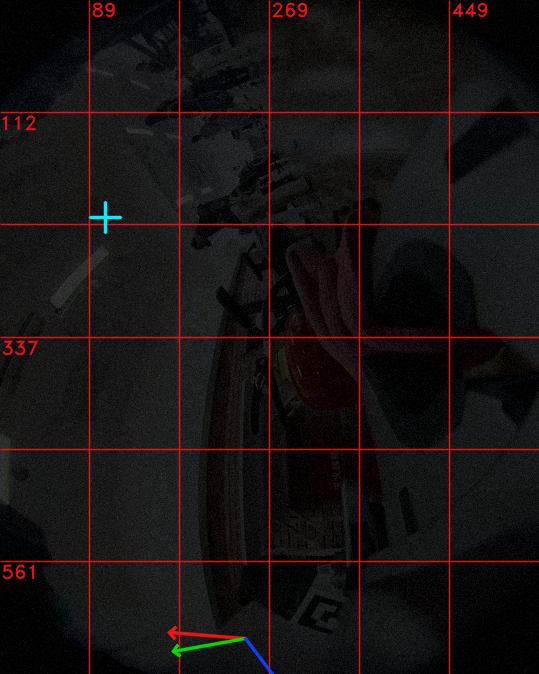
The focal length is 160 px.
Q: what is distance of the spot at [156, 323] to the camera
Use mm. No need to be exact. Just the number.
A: 2477
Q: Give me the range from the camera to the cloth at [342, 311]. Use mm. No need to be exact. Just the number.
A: 88
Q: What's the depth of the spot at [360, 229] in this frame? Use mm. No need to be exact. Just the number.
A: 87
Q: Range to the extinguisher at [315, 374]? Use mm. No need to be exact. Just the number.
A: 141
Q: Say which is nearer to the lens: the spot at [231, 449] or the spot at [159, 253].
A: spot at [231, 449]
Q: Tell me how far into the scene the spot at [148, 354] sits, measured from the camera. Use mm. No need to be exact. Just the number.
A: 2084
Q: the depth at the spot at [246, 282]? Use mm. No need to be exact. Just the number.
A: 2244
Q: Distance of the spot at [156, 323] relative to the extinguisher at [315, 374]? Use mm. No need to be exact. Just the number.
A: 3219
